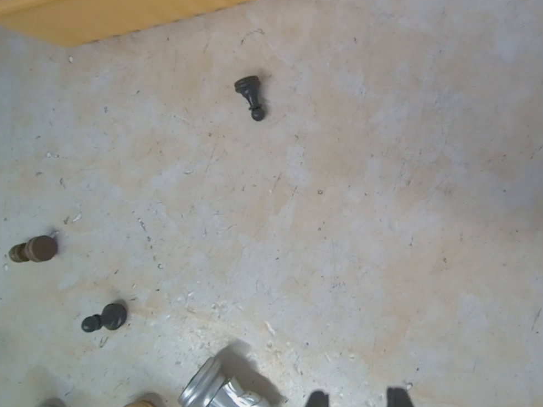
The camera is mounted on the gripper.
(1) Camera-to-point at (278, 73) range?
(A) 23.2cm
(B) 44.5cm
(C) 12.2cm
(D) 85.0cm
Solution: (A)
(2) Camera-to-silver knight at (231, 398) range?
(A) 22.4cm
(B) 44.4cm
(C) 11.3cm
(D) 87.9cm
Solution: (A)
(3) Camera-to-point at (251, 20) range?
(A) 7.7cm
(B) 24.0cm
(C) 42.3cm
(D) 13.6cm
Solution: (B)
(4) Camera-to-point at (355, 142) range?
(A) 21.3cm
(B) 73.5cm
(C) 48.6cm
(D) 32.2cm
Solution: (A)
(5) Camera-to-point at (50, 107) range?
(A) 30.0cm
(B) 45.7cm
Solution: (A)
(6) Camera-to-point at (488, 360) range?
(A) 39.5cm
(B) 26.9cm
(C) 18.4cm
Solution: (C)
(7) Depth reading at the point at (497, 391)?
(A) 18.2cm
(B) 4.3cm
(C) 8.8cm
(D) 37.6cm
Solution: (A)
